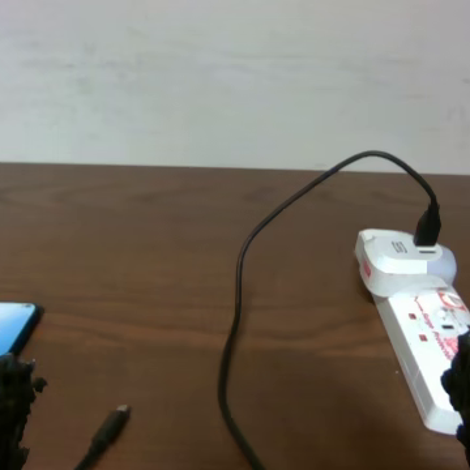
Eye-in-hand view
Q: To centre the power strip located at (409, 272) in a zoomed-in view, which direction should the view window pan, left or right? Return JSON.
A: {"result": "right"}
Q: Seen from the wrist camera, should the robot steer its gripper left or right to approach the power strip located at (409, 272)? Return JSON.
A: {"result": "right"}
